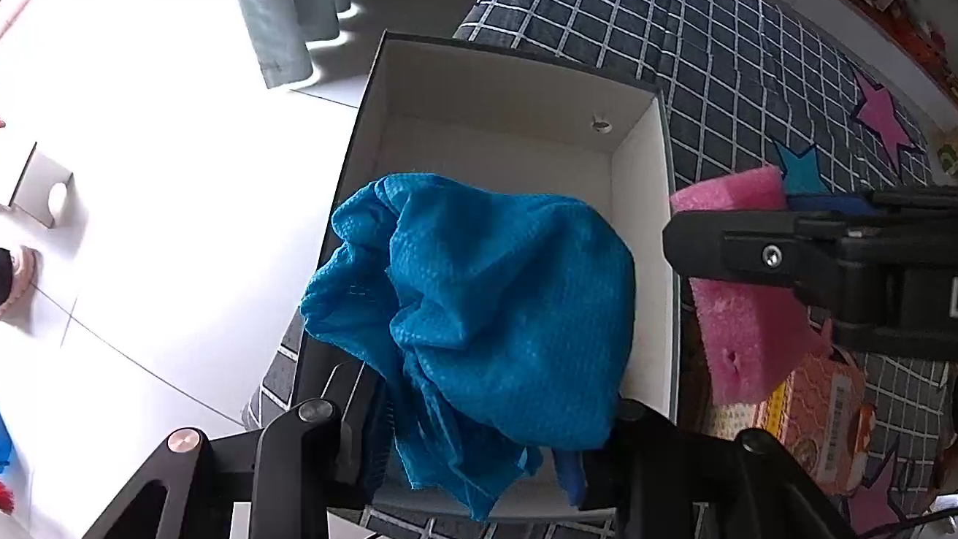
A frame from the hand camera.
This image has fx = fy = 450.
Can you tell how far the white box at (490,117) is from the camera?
35.4 cm.
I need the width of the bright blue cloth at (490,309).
5.5 cm.
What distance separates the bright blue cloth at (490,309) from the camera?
7.5 cm.
